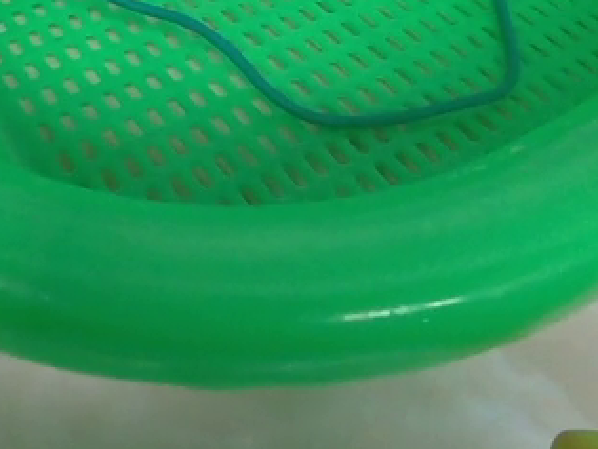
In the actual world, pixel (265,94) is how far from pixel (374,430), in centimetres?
Approximately 9.3 centimeters
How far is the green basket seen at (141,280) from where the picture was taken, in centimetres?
Approximately 6.2 centimeters
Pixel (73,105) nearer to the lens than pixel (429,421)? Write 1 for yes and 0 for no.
0
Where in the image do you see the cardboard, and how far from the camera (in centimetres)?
I can't spot any cardboard.
